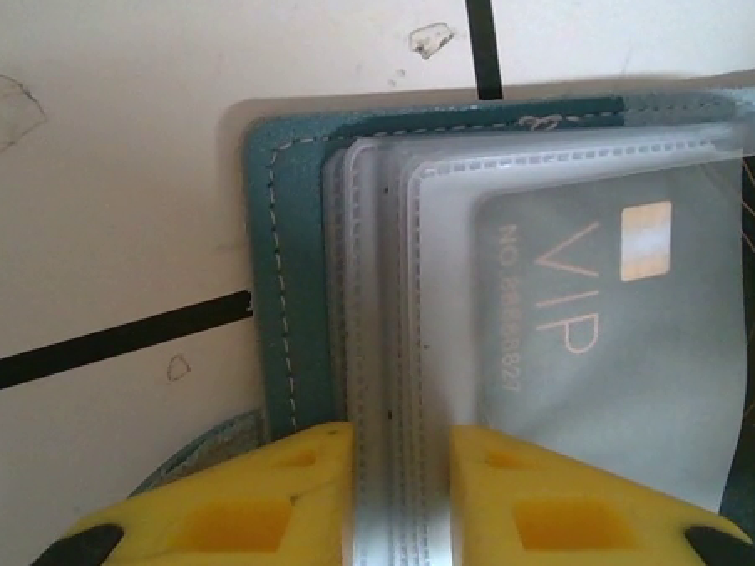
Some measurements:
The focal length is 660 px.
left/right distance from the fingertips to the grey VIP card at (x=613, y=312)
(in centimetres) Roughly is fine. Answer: 3 centimeters to the right
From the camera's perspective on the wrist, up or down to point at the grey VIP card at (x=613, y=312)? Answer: up
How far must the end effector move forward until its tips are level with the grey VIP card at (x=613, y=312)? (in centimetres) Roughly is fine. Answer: 1 centimeter
